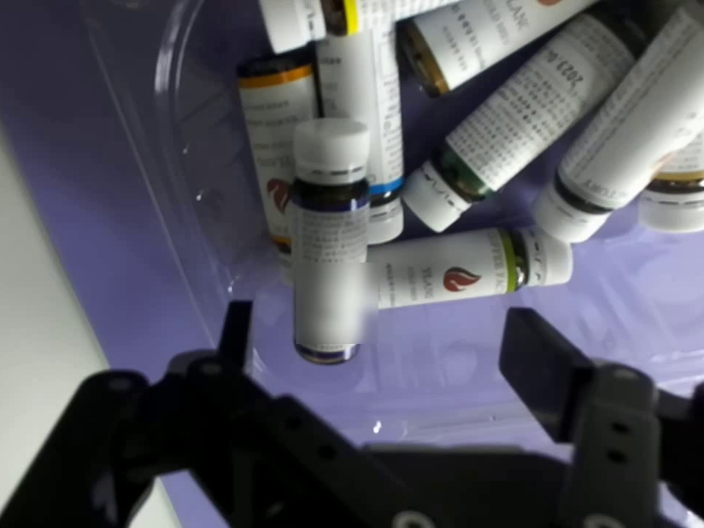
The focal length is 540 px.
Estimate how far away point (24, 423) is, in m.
0.277
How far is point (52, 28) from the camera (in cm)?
18.1
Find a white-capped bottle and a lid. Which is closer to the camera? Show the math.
White-capped bottle: pixel (687, 78), depth: about 13.3 cm
Lid: pixel (675, 213), depth: about 17.3 cm
Depths: 13.3 < 17.3
Answer: white-capped bottle
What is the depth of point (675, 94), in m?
0.136
